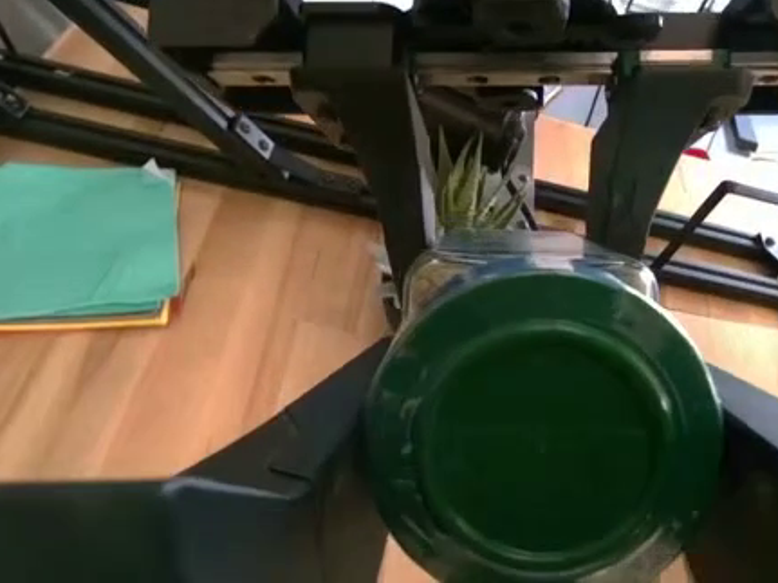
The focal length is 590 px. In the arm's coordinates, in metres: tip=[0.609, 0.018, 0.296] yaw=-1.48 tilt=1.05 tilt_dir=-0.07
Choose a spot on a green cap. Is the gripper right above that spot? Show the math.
Green cap: pixel (544, 430)
Where the gripper would land: (525, 357)
Offset right in the image ≈ -0.008 m, after correcting for the viewing angle (in raw pixels, the point is right of the landing spot)
Offset up in the image ≈ -0.024 m
Image right, in the arm's axes = (cos(yaw), sin(yaw)) = (cos(-1.48), sin(-1.48)) = (0.091, -0.996)
Image up, in the arm's axes = (-sin(yaw), cos(yaw)) = (0.996, 0.091)
Move = offset right × image right + offset up × image up = -0.008 × (0.091, -0.996) + (-0.024) × (0.996, 0.091) = (-0.025, 0.006) m
Goal = tip + move = (0.609, 0.018) + (-0.025, 0.006) = (0.584, 0.024) m
Distance to move = √((-0.025)² + 0.006²) = 0.026 m
Lined up (within 0.02 m)? 0.026 ≥ 0.02, so no
